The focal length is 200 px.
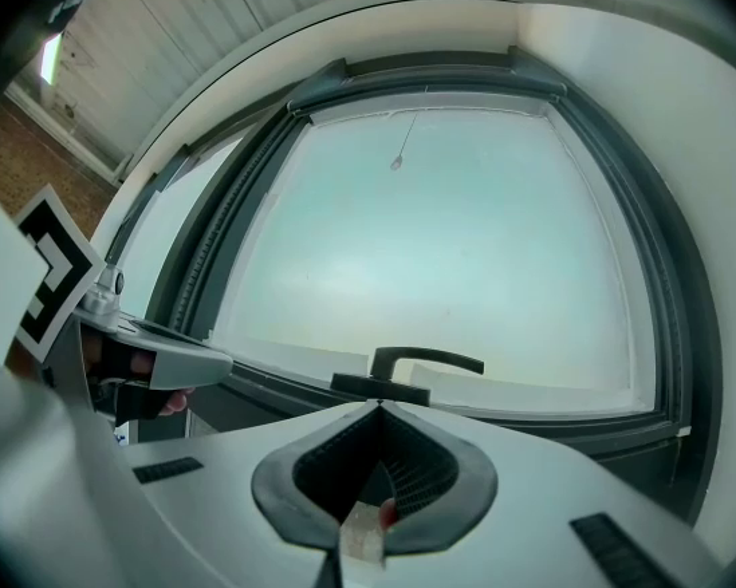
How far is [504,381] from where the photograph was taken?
20.1 centimetres

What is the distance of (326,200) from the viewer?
1.341 feet

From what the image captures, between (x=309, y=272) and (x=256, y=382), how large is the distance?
192 millimetres

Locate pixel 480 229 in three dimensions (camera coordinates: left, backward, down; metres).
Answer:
(-0.176, -0.287, -0.103)

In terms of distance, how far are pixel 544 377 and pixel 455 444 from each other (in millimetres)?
228

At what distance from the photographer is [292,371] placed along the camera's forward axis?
0.917 ft

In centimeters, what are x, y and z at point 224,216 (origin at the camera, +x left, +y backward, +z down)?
(31.9, -38.9, -17.4)

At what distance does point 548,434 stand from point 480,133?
597 millimetres

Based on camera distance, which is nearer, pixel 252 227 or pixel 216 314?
pixel 216 314

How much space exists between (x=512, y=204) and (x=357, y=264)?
28.8cm

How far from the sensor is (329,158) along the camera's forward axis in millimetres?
477

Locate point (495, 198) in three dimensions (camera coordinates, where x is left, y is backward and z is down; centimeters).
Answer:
(-22.0, -30.1, -16.9)

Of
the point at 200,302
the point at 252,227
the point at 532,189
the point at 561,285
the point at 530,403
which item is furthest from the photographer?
the point at 252,227

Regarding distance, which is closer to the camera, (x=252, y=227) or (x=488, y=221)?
(x=488, y=221)

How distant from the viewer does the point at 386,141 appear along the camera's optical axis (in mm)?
447

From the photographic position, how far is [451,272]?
274mm

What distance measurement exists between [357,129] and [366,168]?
226 mm

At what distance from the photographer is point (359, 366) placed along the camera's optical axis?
25.5cm

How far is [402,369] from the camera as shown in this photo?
0.230 metres

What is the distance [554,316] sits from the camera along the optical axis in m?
0.209

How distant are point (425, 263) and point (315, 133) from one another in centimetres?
62.2

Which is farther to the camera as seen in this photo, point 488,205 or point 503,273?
point 488,205

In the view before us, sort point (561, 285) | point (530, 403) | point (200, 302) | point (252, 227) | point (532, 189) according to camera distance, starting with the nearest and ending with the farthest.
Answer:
1. point (530, 403)
2. point (561, 285)
3. point (532, 189)
4. point (200, 302)
5. point (252, 227)
